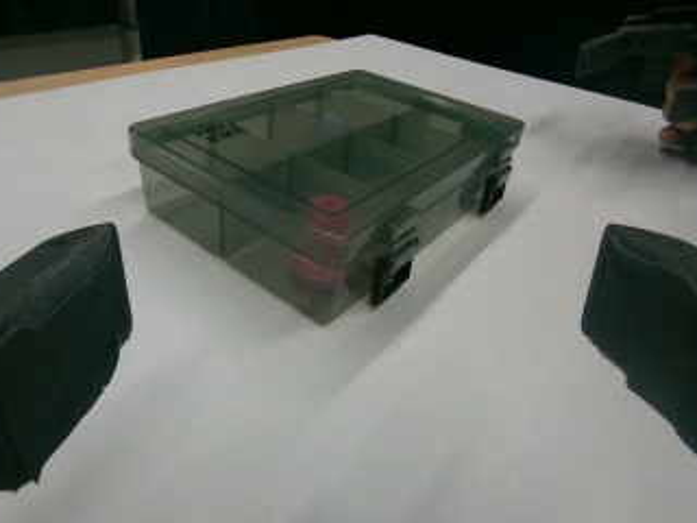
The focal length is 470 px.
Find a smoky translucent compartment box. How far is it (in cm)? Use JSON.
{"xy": [314, 175], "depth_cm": 22.5}
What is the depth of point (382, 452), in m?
0.153
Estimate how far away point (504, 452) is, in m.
0.157
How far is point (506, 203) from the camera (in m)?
0.307
